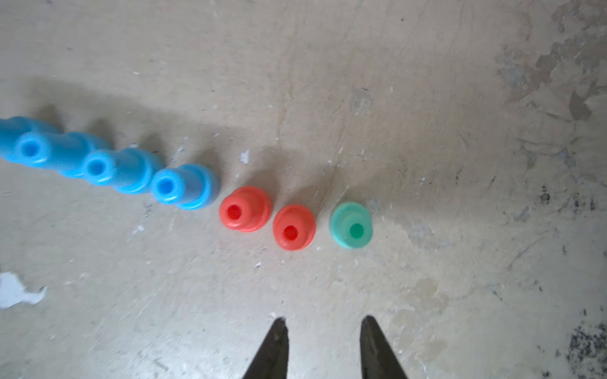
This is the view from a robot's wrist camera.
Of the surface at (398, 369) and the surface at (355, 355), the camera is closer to the surface at (398, 369).
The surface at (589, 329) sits 0.167 meters from the camera.
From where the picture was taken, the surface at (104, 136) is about 0.179 meters away.
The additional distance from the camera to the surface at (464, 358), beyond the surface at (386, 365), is 0.099 meters.
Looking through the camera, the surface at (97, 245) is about 0.179 meters away.
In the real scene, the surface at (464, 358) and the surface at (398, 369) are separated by 0.142 meters, point to point.
